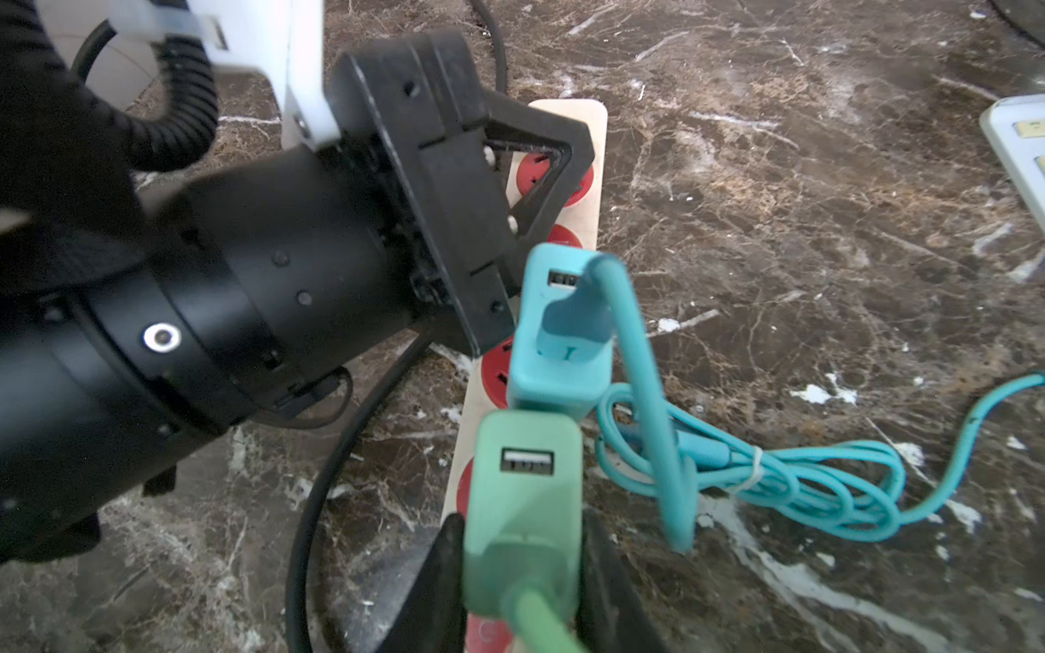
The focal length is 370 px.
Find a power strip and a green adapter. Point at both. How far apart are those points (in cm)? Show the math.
Power strip: at (575, 229), depth ≈ 16.3 cm
Green adapter: at (528, 468), depth ≈ 8.2 cm
Offset across the image ≈ 7.3 cm
Depth offset = 16.3 − 8.2 = 8.1 cm
Total distance = √(offset across the image² + depth offset²) = √(7.3² + 8.1²) = 10.9 cm
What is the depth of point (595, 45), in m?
0.248
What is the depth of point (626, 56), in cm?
24.1
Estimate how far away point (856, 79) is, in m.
0.210
